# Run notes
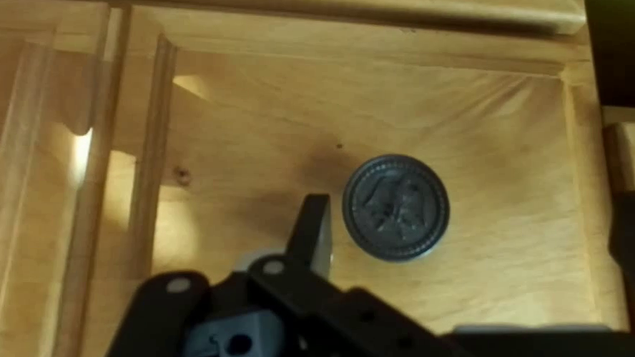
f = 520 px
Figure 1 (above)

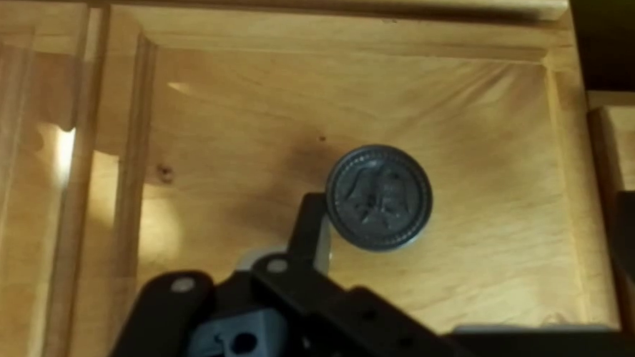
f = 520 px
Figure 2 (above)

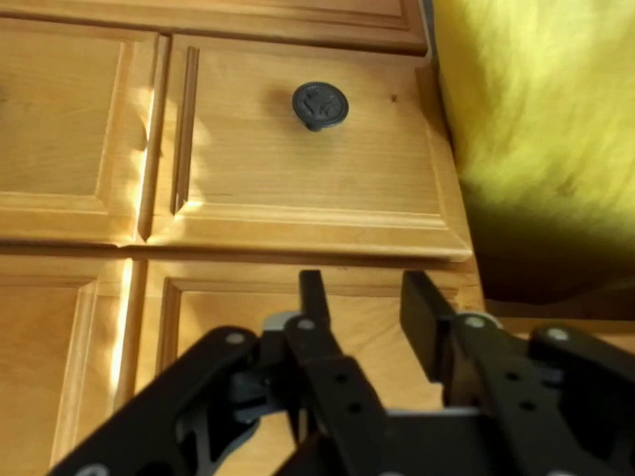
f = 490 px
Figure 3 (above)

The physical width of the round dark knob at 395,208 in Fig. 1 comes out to 31 mm.
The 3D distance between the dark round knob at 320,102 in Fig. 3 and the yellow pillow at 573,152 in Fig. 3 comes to 140 mm.
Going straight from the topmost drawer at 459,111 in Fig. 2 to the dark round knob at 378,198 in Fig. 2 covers 51 mm.
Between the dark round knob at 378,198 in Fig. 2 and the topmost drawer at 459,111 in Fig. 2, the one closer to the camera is the dark round knob.
